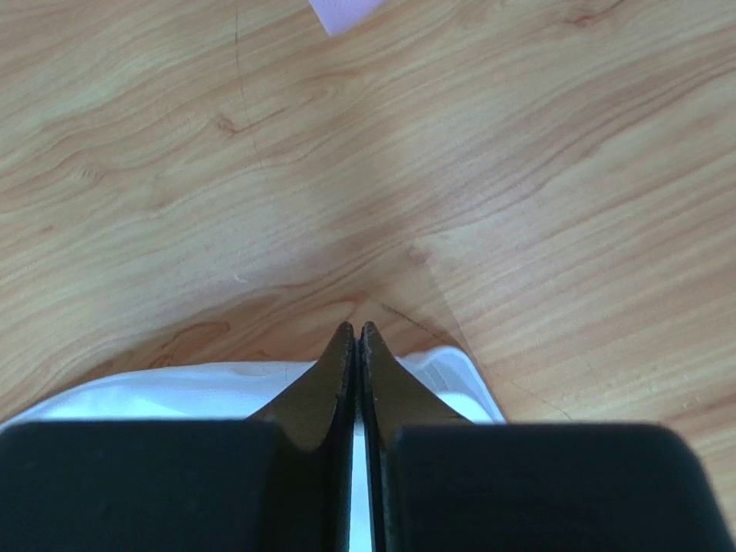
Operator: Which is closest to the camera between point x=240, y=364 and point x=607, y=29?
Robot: Point x=607, y=29.
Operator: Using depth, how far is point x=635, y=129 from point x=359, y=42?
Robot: 10.0 centimeters.
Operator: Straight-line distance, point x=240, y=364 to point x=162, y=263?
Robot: 5.1 centimeters.
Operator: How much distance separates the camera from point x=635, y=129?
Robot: 17.2 centimeters.
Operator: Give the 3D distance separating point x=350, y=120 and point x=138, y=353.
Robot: 12.8 centimeters.
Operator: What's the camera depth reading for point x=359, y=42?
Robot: 16.5 centimeters.
